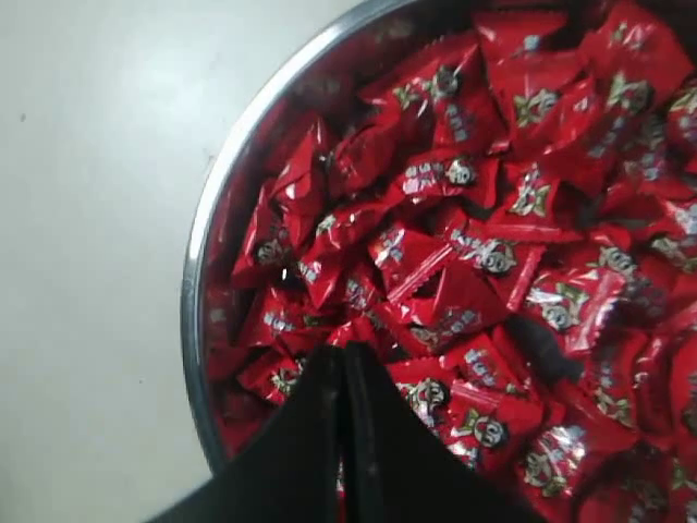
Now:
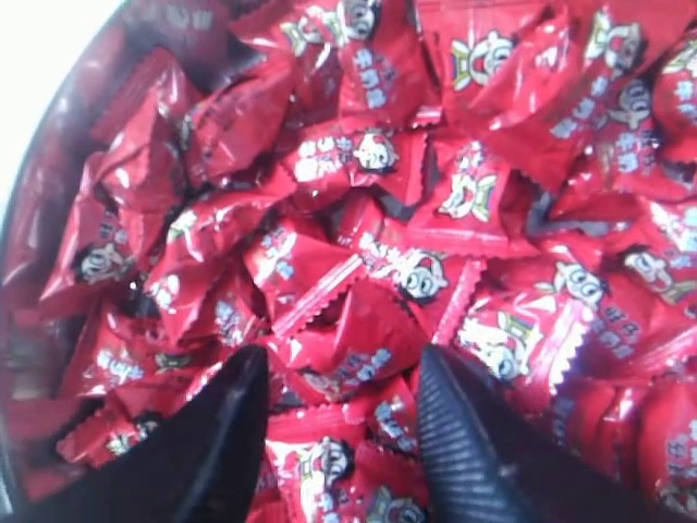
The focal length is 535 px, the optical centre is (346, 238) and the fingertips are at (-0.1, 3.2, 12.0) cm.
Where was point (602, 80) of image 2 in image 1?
[620, 118]
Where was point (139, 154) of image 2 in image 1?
[303, 177]
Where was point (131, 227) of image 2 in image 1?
[292, 226]
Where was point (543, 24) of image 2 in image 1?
[578, 83]
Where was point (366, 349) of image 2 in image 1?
[457, 310]
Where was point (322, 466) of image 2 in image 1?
[426, 397]
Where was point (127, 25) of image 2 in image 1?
[289, 94]
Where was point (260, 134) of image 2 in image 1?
[379, 162]
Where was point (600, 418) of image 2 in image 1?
[636, 358]
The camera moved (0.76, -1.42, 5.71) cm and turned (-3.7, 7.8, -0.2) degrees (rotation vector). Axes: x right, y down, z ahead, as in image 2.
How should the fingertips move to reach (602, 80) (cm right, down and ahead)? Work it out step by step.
Same point in image 1: (620, 118)
Lens distortion: small
Without the rotation = (620, 118) rotated by (3.7, -7.8, 0.2) degrees = (538, 90)
Shift in x = 538 - 602 = -64 px
Pixels from centre = 538 - 346 = 192 px
Depth = (focal length · move right - pixels from centre · move ahead) / shift = (535 · 0.76 - 192 · 5.71) / (-64) = (406.6 - 1096.32) / (-64) = -689.72 / (-64) = 10.8 cm
Right of the camera = (x - centre x) · depth / focal length = (602 - 346) · 10.8 / 535 = 5.2 cm
Down from the camera = (y - centre y) · depth / focal length = (80 - 238) · 10.8 / 535 = -3.2 cm
Offset = (right, down, depth) - fingertips = (5.2, -3.2, 10.8) - (-0.1, 3.2, 12.0) = (5.3, -6.4, -1.2) cm
Between the fingers? no
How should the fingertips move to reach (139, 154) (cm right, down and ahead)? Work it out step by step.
Same point in image 1: (303, 177)
Lens distortion: small
Without the rotation = (303, 177) rotated by (3.7, -7.8, 0.2) degrees = (228, 140)
Shift in x = 228 - 139 = 89 px
Pixels from centre = 228 - 346 = -118 px
Depth = (focal length · move right - pixels from centre · move ahead) / shift = (535 · 0.76 - (-118) · 5.71) / 89 = (406.6 - (-673.78)) / 89 = 1080.38 / 89 = 12.1 cm
Right of the camera = (x - centre x) · depth / focal length = (139 - 346) · 12.1 / 535 = -4.7 cm
Down from the camera = (y - centre y) · depth / focal length = (154 - 238) · 12.1 / 535 = -1.9 cm
Offset = (right, down, depth) - fingertips = (-4.7, -1.9, 12.1) - (-0.1, 3.2, 12.0) = (-4.6, -5.1, 0.1) cm
Between the fingers? no
